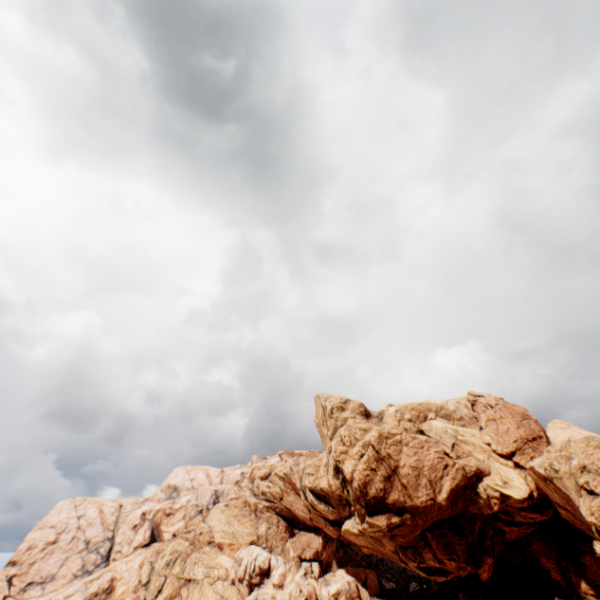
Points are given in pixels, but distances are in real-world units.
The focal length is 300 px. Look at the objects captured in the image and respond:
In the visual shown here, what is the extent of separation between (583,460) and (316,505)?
54029 mm

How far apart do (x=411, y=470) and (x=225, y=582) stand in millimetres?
62861

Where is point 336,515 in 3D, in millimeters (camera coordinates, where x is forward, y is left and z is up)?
(69743, -8640, -50269)

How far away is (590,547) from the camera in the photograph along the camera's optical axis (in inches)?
2025

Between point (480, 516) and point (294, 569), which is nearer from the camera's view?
point (480, 516)

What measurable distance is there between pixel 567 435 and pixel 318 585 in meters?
63.9

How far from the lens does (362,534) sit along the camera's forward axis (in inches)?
2546

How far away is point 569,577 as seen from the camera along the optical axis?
5125 centimetres

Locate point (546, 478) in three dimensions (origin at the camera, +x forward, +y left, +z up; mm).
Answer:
(45016, -36897, -26949)

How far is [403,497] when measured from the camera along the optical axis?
48902 mm

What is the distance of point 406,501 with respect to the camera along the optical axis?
48.5 meters

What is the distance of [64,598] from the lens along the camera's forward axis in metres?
78.1

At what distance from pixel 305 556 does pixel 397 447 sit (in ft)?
143

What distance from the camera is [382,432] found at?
5419cm

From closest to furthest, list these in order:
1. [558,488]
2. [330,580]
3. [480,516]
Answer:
[558,488], [480,516], [330,580]

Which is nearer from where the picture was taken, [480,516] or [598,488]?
[598,488]

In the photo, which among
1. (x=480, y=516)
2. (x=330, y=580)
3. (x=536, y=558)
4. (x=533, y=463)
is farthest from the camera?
(x=330, y=580)

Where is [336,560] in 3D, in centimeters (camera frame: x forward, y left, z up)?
(7697, -931, -6718)

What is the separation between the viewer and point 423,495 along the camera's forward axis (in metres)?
48.0

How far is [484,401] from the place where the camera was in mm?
68189

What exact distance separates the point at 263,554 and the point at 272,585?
6301mm

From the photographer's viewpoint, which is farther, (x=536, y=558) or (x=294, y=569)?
(x=294, y=569)

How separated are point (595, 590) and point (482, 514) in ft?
63.4
